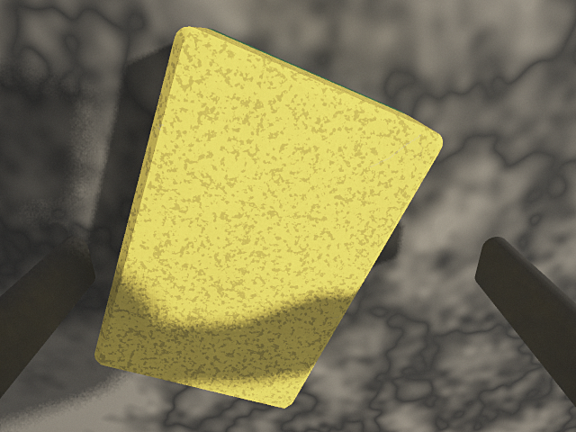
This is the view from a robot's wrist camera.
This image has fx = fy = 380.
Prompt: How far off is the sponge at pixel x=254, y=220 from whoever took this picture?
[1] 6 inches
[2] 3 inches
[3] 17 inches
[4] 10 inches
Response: [2]

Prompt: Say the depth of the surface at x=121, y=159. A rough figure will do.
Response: 4 inches

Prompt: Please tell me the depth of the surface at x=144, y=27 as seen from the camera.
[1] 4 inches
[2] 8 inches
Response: [1]

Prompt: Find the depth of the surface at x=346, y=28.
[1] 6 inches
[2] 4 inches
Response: [2]

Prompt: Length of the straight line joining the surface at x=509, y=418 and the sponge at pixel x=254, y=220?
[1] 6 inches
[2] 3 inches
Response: [1]

